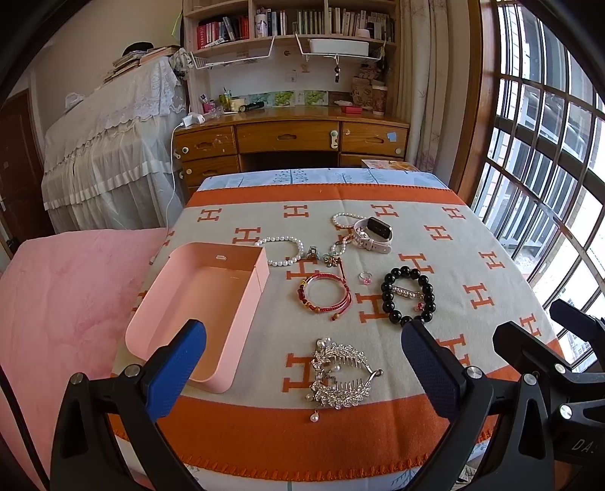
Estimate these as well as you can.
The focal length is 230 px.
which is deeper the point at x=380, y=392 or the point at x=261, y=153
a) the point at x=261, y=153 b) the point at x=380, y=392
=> a) the point at x=261, y=153
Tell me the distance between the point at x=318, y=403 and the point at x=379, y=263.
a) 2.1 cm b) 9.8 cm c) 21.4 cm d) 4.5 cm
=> c) 21.4 cm
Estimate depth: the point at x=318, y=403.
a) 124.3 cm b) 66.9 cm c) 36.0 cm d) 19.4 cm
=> d) 19.4 cm
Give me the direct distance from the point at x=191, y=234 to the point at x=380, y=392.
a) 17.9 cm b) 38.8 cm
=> b) 38.8 cm
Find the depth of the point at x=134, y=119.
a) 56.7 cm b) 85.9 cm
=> b) 85.9 cm
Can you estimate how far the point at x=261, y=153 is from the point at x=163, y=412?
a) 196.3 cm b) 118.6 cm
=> b) 118.6 cm
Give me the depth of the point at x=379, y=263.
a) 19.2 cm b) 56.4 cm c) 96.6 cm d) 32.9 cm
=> d) 32.9 cm
